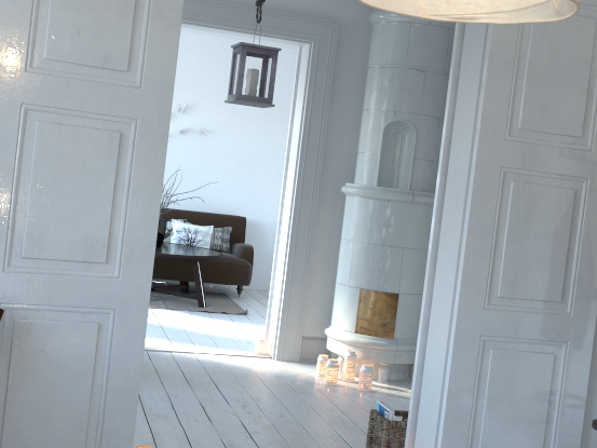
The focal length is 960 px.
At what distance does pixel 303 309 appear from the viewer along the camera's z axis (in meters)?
7.02

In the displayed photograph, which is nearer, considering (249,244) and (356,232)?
(356,232)

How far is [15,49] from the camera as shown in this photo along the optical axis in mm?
3411

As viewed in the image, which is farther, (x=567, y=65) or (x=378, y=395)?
(x=378, y=395)

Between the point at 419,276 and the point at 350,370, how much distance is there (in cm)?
81

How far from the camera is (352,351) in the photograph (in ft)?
21.5

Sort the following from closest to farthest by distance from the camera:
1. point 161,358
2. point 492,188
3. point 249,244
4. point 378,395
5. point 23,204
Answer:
1. point 23,204
2. point 492,188
3. point 378,395
4. point 161,358
5. point 249,244

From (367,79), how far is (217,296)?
157 inches

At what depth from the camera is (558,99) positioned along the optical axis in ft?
13.2

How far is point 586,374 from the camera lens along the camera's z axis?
13.7 ft

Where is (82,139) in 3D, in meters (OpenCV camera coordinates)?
(-0.79, -0.31, 3.53)

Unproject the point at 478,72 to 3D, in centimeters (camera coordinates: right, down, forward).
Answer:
(77, -64, 404)

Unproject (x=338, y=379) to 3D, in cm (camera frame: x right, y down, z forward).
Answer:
(27, 106, 656)

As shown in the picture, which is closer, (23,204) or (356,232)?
(23,204)

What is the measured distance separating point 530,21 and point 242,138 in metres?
9.67

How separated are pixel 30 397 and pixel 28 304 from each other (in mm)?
342

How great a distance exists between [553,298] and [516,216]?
0.40m

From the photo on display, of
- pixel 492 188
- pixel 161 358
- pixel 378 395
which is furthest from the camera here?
pixel 161 358

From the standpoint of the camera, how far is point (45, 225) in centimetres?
351

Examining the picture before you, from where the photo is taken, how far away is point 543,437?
4.14 m

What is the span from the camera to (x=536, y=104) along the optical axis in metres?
4.01

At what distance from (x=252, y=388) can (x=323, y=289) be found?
1.30 m

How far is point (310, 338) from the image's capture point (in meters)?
7.10
